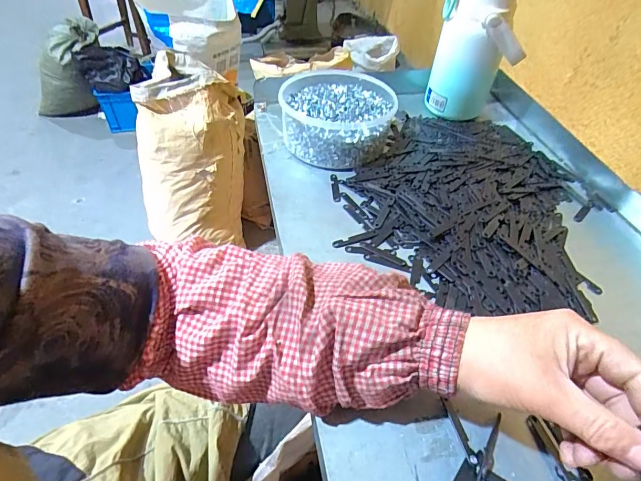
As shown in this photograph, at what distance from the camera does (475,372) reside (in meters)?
0.239

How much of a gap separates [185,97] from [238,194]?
1.164 feet

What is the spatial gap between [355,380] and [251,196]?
1435mm

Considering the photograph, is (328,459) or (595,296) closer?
(328,459)

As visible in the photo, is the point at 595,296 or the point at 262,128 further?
the point at 262,128

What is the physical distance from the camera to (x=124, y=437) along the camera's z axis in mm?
457

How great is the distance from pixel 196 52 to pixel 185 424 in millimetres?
1278

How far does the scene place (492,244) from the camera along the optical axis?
406mm

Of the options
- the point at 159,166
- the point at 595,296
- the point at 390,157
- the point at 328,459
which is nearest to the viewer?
the point at 328,459

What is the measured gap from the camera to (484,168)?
0.512m

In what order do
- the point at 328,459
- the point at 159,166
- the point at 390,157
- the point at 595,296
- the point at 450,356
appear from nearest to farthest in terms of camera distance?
the point at 450,356, the point at 328,459, the point at 595,296, the point at 390,157, the point at 159,166

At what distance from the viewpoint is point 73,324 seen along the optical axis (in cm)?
23.2

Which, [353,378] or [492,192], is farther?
[492,192]

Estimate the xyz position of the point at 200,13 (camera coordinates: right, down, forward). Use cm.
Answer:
(-47.0, -89.0, 156.0)

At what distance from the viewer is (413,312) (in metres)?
0.259

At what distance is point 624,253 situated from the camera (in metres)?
0.427

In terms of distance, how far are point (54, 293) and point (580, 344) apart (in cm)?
30.3

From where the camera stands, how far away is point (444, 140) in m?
0.568

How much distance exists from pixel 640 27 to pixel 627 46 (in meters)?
0.061

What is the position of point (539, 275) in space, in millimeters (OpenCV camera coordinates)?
(213, 34, 388)

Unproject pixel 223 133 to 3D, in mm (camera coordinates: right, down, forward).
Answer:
(-290, -318, 1185)

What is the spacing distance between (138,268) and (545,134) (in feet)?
1.863

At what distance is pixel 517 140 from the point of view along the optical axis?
22.89 inches
